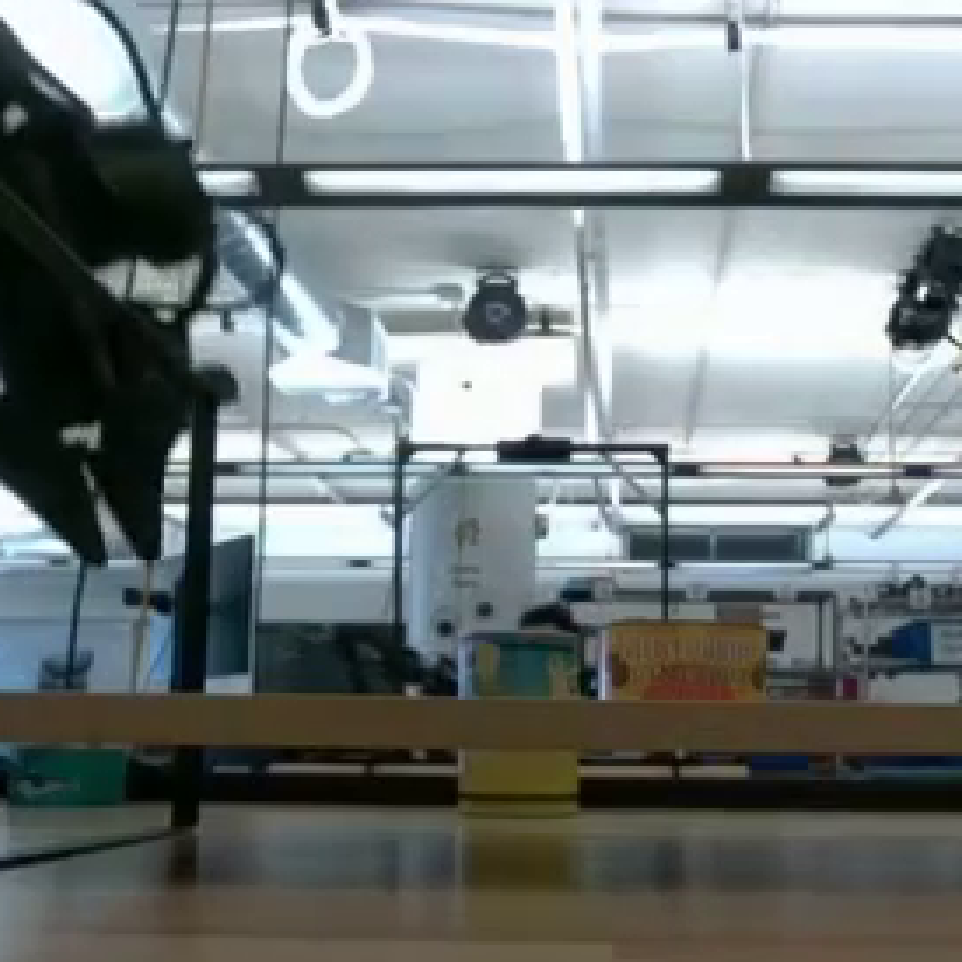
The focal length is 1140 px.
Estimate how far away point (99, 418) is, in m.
0.60
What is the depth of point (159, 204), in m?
0.61
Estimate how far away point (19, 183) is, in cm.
54.8
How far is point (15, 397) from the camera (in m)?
0.58
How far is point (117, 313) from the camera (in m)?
0.60
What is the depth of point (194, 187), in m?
0.62
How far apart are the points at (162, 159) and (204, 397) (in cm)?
15.3
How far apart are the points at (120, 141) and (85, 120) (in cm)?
4.5
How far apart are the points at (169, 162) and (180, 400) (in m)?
0.16
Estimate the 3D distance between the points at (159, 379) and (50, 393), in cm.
6.5
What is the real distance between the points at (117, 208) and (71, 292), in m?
0.05
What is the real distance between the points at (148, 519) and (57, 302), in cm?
11.6
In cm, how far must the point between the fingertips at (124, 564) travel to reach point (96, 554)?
1.9
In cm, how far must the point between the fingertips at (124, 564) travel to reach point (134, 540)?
3.2
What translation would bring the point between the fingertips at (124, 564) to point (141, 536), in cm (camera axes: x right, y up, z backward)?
2.0, 1.4, 2.5
